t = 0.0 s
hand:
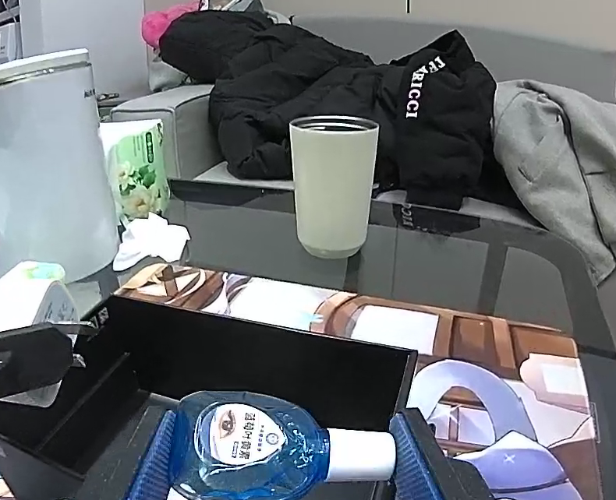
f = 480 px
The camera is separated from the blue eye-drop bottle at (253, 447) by 10.2 centimetres.
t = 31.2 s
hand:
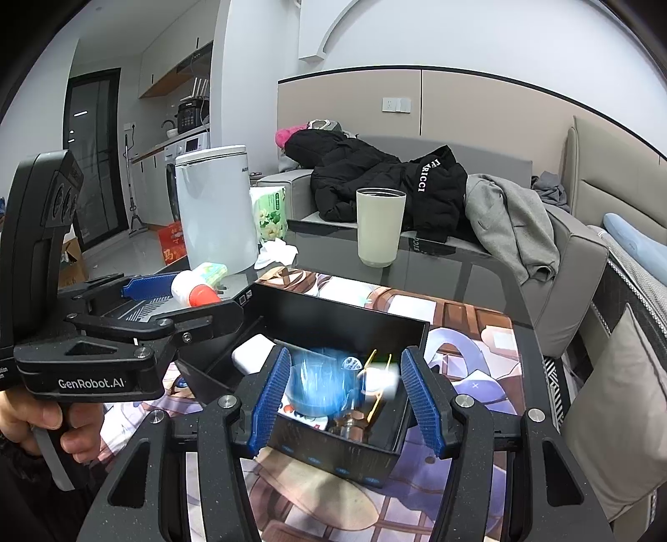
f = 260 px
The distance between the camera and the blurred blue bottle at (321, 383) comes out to 19.6 centimetres.
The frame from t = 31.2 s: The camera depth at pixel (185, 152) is 128.7 centimetres.
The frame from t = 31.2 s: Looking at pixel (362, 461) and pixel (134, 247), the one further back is pixel (134, 247).
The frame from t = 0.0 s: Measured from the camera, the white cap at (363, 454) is 10.7 centimetres away.
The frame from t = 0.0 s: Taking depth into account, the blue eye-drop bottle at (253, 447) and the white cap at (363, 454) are 2.7 centimetres apart.
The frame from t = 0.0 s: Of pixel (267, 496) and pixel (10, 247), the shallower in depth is pixel (267, 496).
